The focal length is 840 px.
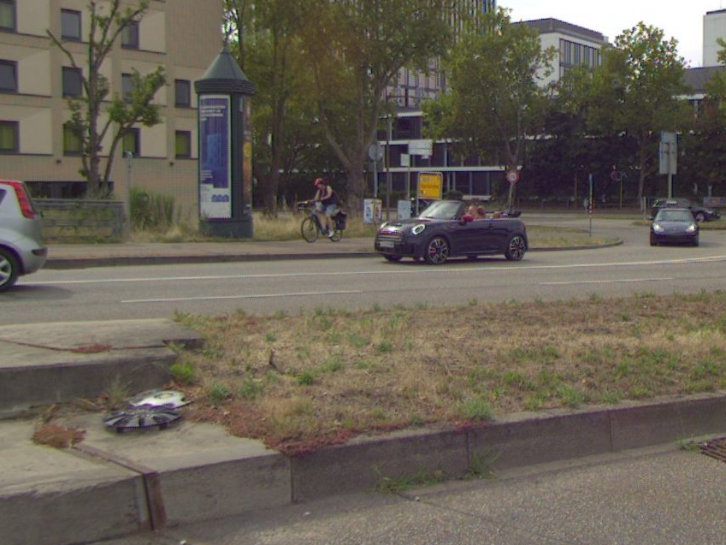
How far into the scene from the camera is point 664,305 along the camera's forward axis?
7.98 metres

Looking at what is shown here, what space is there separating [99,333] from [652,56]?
6275 cm

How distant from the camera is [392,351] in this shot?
6058 millimetres

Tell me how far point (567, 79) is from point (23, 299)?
211ft

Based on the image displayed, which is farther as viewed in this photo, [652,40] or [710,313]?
[652,40]

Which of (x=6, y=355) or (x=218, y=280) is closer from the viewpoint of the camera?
(x=6, y=355)

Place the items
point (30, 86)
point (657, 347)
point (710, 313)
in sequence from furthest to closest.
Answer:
point (30, 86) > point (710, 313) > point (657, 347)

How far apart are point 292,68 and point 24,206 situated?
4344 cm

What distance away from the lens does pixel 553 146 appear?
69540mm

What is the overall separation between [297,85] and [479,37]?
22.0 meters

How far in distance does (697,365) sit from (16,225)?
9460mm

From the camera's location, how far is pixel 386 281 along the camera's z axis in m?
11.7

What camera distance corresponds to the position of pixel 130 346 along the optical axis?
5746mm

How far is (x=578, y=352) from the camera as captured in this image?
20.0 ft

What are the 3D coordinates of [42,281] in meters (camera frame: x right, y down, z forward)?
(-4.30, 0.08, 12.42)

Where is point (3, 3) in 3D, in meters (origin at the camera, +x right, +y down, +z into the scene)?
(-16.70, -12.28, 42.24)

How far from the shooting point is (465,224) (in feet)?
61.5

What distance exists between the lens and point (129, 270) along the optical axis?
14468 mm

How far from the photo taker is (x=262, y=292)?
10569 millimetres

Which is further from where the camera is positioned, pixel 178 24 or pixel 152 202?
pixel 178 24

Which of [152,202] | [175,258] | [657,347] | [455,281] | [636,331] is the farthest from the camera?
[152,202]

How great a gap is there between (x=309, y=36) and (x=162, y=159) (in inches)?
421

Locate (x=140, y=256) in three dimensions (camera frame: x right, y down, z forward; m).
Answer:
(-4.42, -0.35, 18.07)
